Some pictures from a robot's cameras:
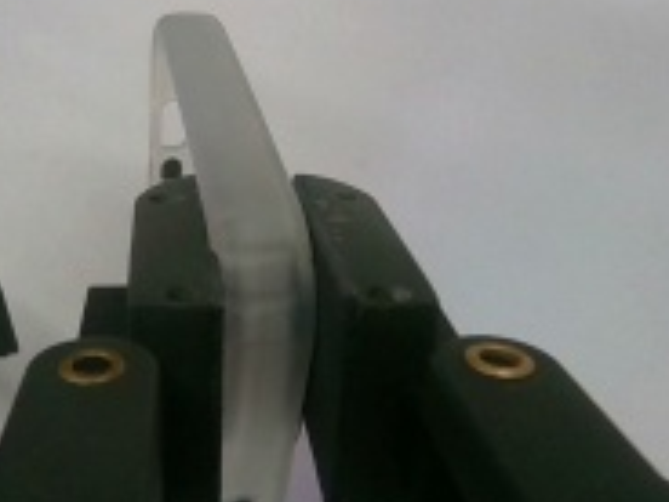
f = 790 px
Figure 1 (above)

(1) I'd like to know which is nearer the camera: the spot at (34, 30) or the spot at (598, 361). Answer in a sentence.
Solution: Comparing the spot at (34, 30) with the spot at (598, 361), the nearer to the camera is the spot at (598, 361).
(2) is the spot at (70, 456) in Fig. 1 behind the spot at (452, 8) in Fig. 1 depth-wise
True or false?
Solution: false
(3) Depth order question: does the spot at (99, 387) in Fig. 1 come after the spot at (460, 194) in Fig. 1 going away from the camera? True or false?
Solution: false
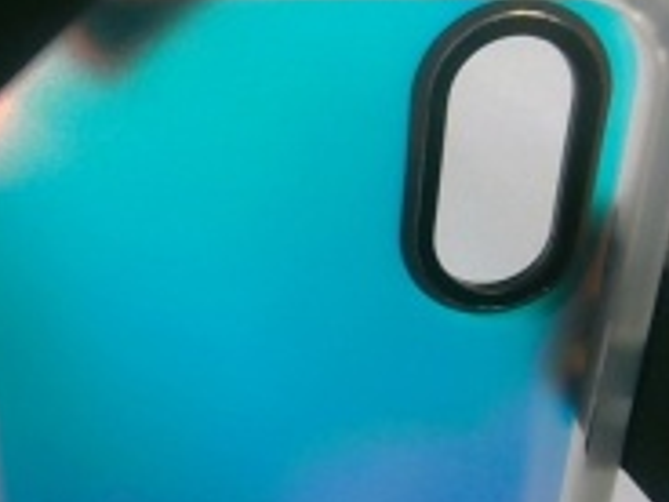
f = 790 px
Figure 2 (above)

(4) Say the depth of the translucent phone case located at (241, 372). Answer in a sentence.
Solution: Seen from the camera, the translucent phone case located at (241, 372) lies at a depth of 7.6 cm.
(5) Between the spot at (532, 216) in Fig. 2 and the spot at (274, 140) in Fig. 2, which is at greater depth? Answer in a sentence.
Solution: Of the pair the spot at (532, 216) in Fig. 2 and the spot at (274, 140) in Fig. 2, the one farther out is the spot at (532, 216) in Fig. 2.
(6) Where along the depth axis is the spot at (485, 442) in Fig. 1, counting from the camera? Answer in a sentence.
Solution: The range from the camera to the spot at (485, 442) in Fig. 1 is 6.7 cm.
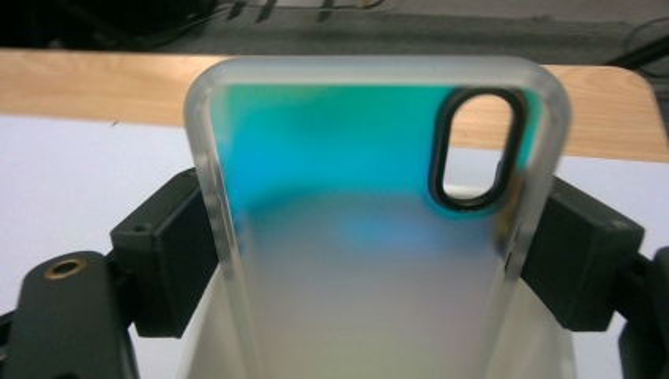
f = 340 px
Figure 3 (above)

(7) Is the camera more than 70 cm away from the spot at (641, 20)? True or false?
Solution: true
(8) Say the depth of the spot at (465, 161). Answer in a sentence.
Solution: The distance between the lens and the spot at (465, 161) is 22.3 cm.
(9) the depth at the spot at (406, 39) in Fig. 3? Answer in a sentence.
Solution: Looking through the camera, the spot at (406, 39) in Fig. 3 is about 124.1 cm away.
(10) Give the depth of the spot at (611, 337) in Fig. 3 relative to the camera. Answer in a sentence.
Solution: The photo places the spot at (611, 337) in Fig. 3 at a depth of 16.5 cm.
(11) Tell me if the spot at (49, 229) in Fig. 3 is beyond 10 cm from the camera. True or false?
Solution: true
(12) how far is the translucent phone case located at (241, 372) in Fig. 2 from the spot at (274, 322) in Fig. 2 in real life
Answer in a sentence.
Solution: Going straight from the spot at (274, 322) in Fig. 2 to the translucent phone case located at (241, 372) in Fig. 2 covers 0.6 cm.
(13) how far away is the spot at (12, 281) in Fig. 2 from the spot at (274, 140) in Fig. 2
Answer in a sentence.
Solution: Going straight from the spot at (274, 140) in Fig. 2 to the spot at (12, 281) in Fig. 2 covers 2.8 cm.
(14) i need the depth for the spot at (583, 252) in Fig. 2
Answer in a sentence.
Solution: The z-distance from the camera to the spot at (583, 252) in Fig. 2 is 8.0 cm.
